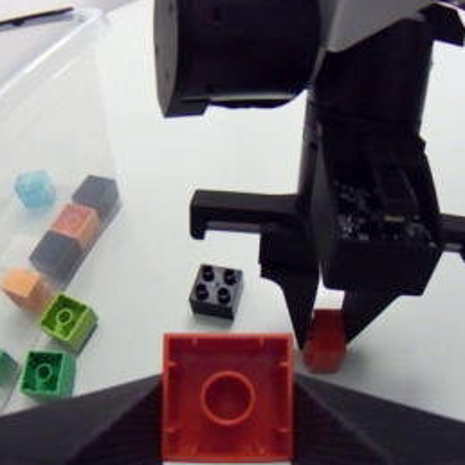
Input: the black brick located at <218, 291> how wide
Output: around 3.3 cm
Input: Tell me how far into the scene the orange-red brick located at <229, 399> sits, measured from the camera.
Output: around 9.7 cm
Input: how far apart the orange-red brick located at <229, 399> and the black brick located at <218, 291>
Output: around 18.6 cm
